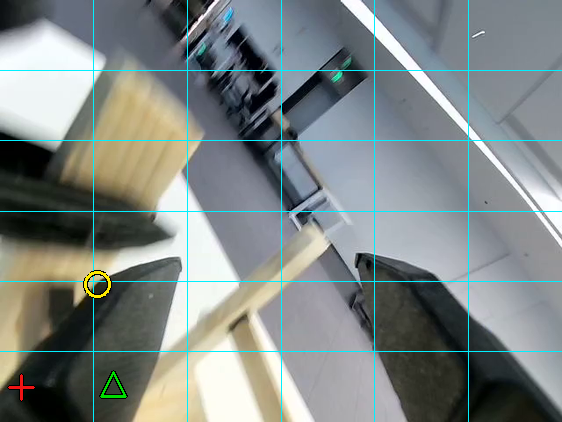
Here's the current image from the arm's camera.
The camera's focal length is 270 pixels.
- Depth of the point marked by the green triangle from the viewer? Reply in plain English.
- About 6.0 cm.
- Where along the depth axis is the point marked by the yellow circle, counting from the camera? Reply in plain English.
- 6.8 cm or so.
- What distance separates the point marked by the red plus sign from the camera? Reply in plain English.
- Approximately 4.3 cm.
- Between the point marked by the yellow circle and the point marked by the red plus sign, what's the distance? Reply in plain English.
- Roughly 2.8 cm.
